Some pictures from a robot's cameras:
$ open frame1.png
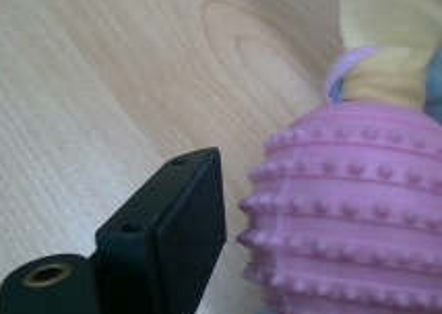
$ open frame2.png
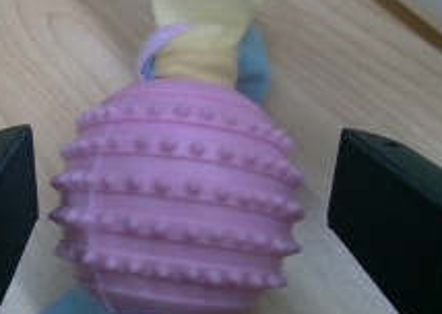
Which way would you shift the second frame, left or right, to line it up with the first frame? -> right
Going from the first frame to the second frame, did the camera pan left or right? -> right
